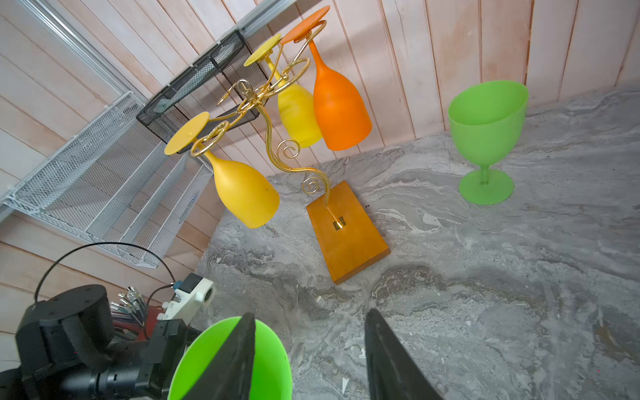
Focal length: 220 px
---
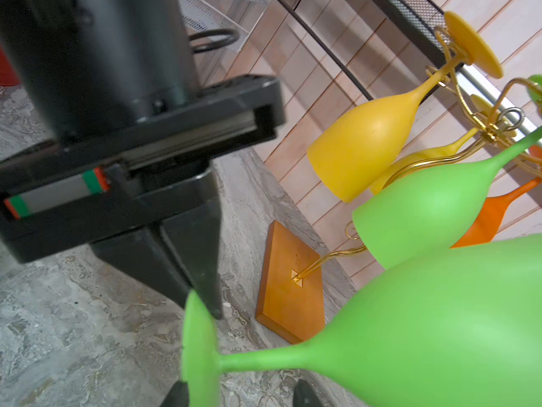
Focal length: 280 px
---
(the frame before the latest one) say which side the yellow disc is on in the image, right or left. left
